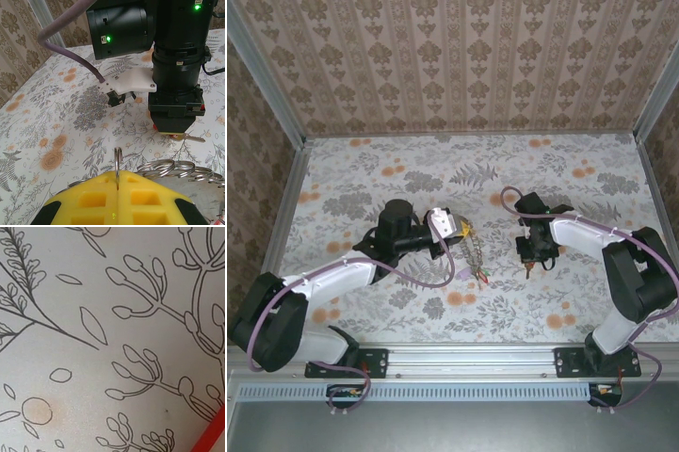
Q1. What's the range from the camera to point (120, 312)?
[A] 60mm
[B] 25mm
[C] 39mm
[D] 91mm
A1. [D] 91mm

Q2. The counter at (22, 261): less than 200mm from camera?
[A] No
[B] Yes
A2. [B] Yes

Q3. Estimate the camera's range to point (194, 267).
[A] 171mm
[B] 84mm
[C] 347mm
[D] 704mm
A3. [B] 84mm

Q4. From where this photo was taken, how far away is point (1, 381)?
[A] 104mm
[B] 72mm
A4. [A] 104mm

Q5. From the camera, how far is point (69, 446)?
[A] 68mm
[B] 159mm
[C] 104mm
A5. [C] 104mm

